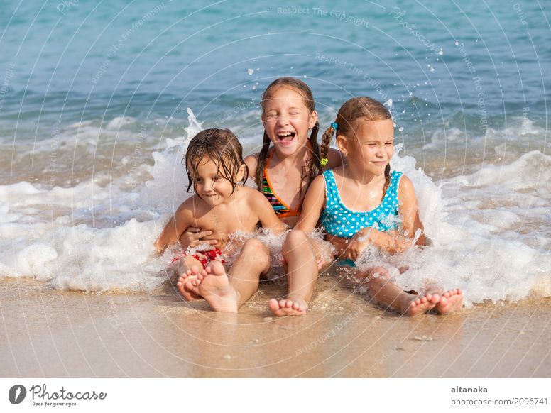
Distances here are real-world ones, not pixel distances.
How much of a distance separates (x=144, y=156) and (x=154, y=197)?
6.29 feet

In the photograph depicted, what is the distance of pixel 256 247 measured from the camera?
418 centimetres

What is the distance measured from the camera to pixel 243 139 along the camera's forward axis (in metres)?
7.54

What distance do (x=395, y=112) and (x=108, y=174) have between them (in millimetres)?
3552

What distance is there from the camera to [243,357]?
331cm

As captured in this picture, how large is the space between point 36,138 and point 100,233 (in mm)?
3971

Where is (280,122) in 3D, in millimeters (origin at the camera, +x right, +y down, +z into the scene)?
(37, -587, 4648)

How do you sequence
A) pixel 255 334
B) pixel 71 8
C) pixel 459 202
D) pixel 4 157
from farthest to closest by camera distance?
pixel 71 8
pixel 4 157
pixel 459 202
pixel 255 334

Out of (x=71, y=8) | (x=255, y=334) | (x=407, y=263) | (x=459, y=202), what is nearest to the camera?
(x=255, y=334)

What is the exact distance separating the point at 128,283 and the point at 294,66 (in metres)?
6.47

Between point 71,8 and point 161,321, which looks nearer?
point 161,321

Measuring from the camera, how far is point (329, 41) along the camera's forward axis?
11.6 meters

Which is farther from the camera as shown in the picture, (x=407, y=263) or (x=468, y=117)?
(x=468, y=117)

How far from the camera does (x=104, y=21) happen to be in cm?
1408

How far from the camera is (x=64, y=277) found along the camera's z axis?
4.40 meters

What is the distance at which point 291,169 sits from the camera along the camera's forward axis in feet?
16.0

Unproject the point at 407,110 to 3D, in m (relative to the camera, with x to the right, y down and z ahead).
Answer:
(1.66, -1.21, 8.34)

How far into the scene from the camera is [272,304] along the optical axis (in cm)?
365

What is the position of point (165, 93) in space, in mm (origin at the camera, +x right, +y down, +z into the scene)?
(-1610, -1662, 9780)

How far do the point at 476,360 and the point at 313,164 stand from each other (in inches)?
82.2

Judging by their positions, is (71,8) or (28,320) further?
(71,8)

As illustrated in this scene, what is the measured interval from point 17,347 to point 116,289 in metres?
0.90

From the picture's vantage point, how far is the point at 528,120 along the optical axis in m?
7.75
